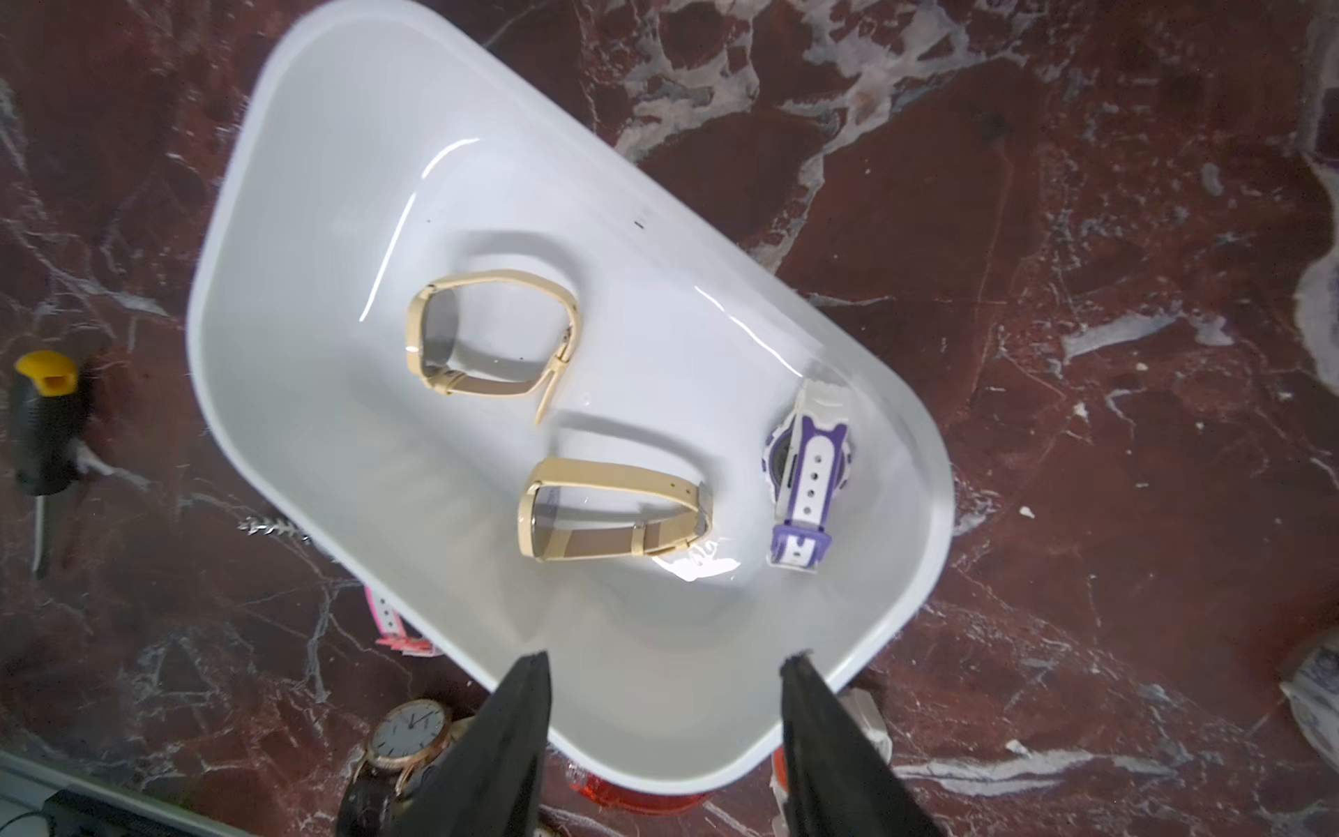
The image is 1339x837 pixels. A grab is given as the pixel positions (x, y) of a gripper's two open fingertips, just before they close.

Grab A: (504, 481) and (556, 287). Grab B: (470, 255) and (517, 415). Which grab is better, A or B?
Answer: B

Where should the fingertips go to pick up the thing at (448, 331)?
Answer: [[482, 243], [519, 423]]

